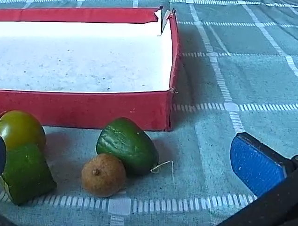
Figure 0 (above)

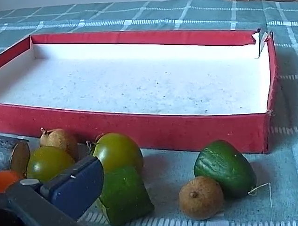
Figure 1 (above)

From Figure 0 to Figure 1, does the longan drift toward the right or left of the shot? Right.
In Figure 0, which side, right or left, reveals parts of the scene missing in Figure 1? Right.
